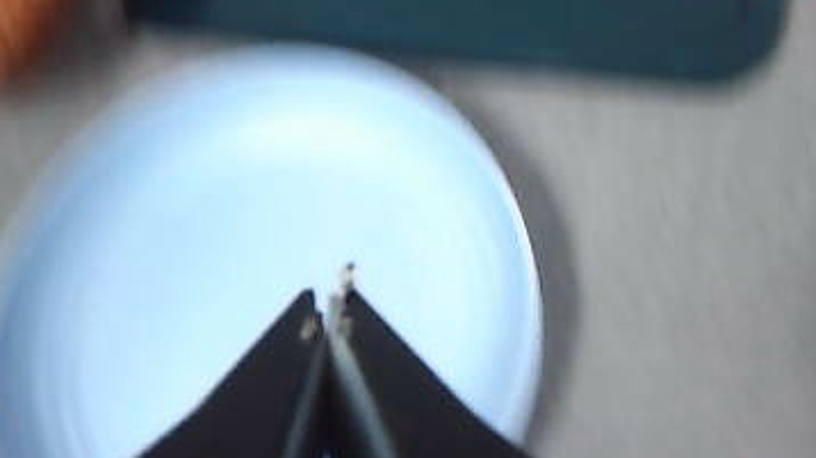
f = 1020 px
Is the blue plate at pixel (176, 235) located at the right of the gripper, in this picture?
nope
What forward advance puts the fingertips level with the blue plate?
approximately 25.0 cm
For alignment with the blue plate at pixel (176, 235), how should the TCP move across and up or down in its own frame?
left: 5.9 cm / down: 11.5 cm
